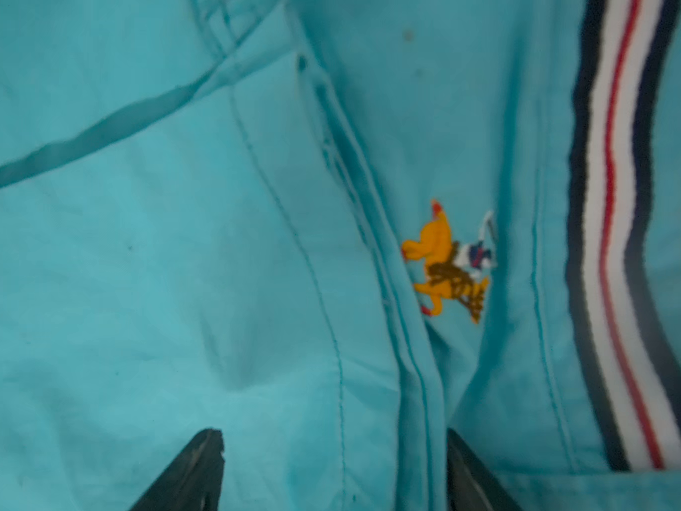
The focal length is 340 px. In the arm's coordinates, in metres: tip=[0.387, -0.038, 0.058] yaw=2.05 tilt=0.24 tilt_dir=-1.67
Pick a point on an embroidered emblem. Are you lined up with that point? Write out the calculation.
Embroidered emblem: pixel (459, 263)
Where the gripper would land: (331, 441)
Error right in the image ~ 0.029 m
Error up in the image ~ 0.054 m
Image right, in the arm's axes = (cos(yaw), sin(yaw)) = (cos(2.05), sin(2.05)) = (-0.461, 0.887)
Image up, in the arm's axes = (-sin(yaw), cos(yaw)) = (-0.887, -0.461)
Move = error right * image right + error up * image up = 0.029 * (-0.461, 0.887) + 0.054 * (-0.887, -0.461) = (-0.061, 0.001) m
Target = tip + move = (0.387, -0.038) + (-0.061, 0.001) = (0.326, -0.037) m
Length of the move = sqrt((-0.061)**2 + 0.001**2) = 0.061 m
Lined up (within 0.02 m)? 0.061 >= 0.02, so no
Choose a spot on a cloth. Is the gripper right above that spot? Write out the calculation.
Cloth: pixel (246, 265)
Where the gripper would land: (331, 441)
Error right in the image ~ -0.024 m
Error up in the image ~ 0.047 m
Image right, in the arm's axes = (cos(yaw), sin(yaw)) = (cos(2.05), sin(2.05)) = (-0.461, 0.887)
Image up, in the arm's axes = (-sin(yaw), cos(yaw)) = (-0.887, -0.461)
Move = error right * image right + error up * image up = -0.024 * (-0.461, 0.887) + 0.047 * (-0.887, -0.461) = (-0.031, -0.043) m
Target = tip + move = (0.387, -0.038) + (-0.031, -0.043) = (0.356, -0.081) m
Length of the move = sqrt((-0.031)**2 + (-0.043)**2) = 0.053 m
Lined up (within 0.02 m)? 0.053 >= 0.02, so no
